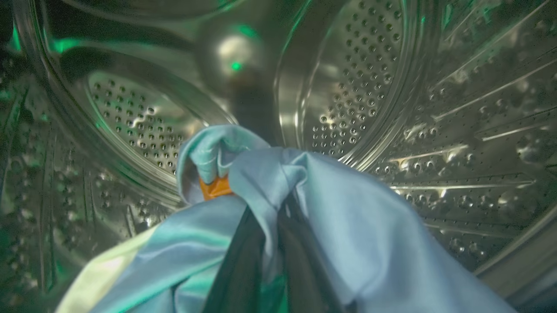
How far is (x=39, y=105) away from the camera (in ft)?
0.828

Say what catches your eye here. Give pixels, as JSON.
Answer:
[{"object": "clothes", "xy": [357, 217]}]
